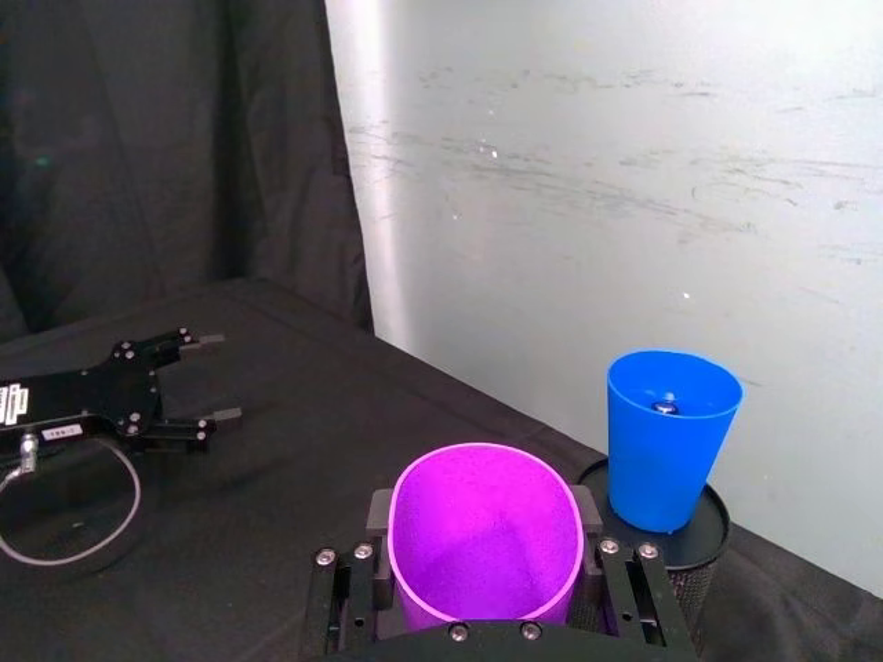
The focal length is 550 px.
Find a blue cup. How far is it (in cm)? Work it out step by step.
Location: (672, 400)
Endpoints: (619, 515), (688, 355)
Size in the image = √((688 - 619)² + (515 - 355)²) = 174 px
True size ≈ 9.3 cm
Distance from the camera = focal length · true size / size in the image = 550 · 9.3 / 174 = 29.4 cm
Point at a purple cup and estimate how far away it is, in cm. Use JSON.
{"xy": [486, 527], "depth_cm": 16.9}
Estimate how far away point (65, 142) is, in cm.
69.4
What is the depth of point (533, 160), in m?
0.77
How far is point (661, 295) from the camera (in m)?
0.71
